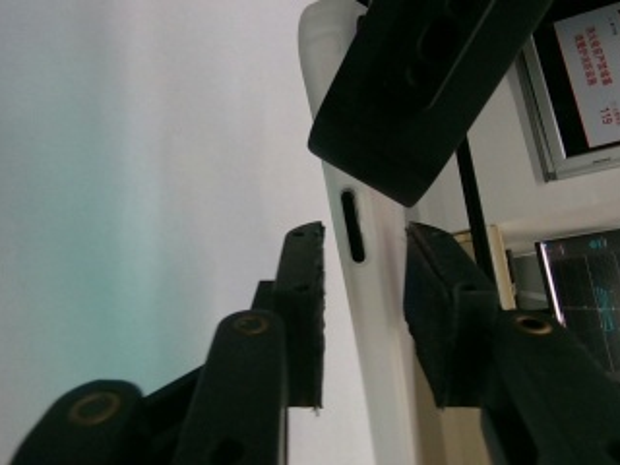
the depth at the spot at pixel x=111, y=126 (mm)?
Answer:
181
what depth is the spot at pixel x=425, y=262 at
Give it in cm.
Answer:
8.5
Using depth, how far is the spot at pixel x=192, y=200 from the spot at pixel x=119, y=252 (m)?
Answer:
0.055
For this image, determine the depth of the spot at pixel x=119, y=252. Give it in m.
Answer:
0.172
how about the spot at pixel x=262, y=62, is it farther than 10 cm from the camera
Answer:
yes
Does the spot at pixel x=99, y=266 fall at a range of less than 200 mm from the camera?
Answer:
yes
